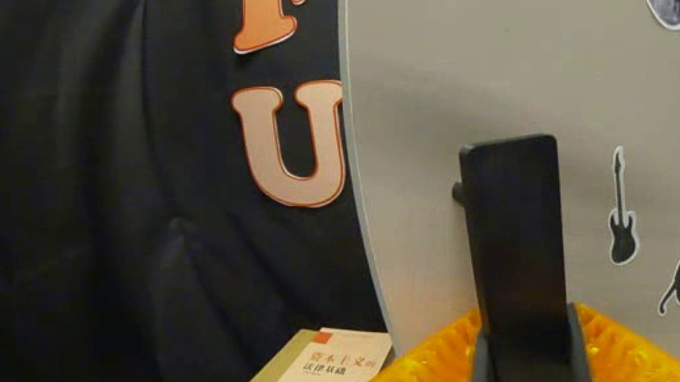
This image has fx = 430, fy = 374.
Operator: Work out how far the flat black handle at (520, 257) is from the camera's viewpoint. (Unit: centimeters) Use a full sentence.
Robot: From the viewpoint of this photo, the flat black handle at (520, 257) is 13.5 centimeters away.
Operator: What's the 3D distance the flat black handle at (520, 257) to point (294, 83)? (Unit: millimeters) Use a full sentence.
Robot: The distance of the flat black handle at (520, 257) from point (294, 83) is about 796 millimeters.
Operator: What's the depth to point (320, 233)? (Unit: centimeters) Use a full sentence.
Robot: The distance from the camera to point (320, 233) is 92.0 centimeters.
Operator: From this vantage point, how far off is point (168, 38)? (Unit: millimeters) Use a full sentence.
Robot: The distance from the camera to point (168, 38) is 1023 millimeters.
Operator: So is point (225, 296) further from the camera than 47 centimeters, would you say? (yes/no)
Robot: Yes
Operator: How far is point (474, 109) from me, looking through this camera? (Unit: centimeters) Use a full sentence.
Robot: The distance between the lens and point (474, 109) is 14.0 centimeters.
